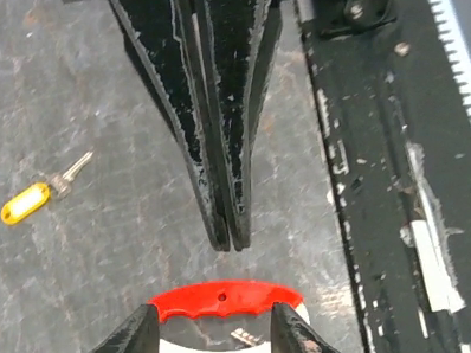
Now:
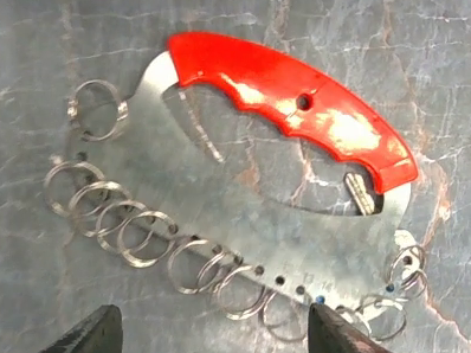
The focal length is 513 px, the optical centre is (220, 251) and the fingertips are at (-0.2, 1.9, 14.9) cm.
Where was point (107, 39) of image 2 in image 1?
[89, 317]
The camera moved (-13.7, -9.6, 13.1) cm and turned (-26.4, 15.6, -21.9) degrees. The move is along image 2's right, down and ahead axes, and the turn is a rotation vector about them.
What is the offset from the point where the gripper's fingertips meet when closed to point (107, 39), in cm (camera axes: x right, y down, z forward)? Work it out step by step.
Same point in image 1: (89, 317)
Lens distortion: small
Without the rotation = (89, 317) rotated by (26.4, -15.6, 21.9) degrees = (-60, -27)
Parallax in x = -60 - 107 = -167 px
Pixels from centre = -60 - 220 = -280 px
Depth = (focal length * move right - pixels from centre * move ahead) / parallax = (513 * (-13.7) - (-280) * 13.1) / (-167) = (-7028.1 - (-3668)) / (-167) = -3360.1 / (-167) = 20.1 cm
Right of the camera = (x - centre x) * depth / focal length = (107 - 220) * 20.1 / 513 = -4.4 cm
Down from the camera = (y - centre y) * depth / focal length = (39 - 251) * 20.1 / 513 = -8.3 cm
From the fingertips = (right, down, depth) - fingertips = (-4.4, -8.3, 20.1) - (-0.2, 1.9, 14.9) = (-4.2, -10.2, 5.2) cm
Would the fingertips close on that exact spot? no
